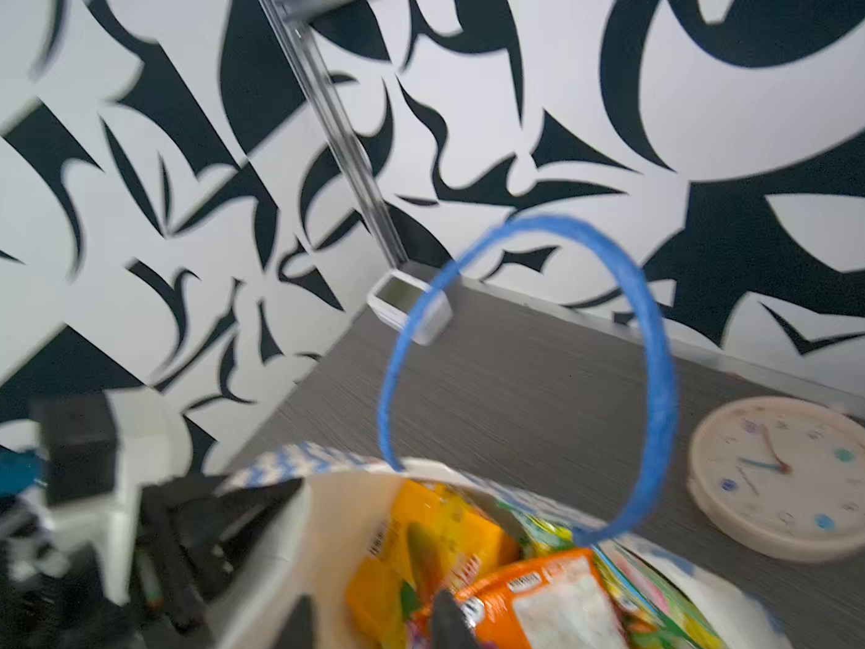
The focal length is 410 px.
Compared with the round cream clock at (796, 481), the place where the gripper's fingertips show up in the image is lower.
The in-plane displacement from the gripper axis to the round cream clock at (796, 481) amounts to 13.7 inches to the right and 5.4 inches down.
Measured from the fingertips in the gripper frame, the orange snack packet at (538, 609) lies 4.5 inches to the right, 6.9 inches down and 4.8 inches forward.
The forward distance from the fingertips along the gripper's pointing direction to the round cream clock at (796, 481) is 7.8 inches.
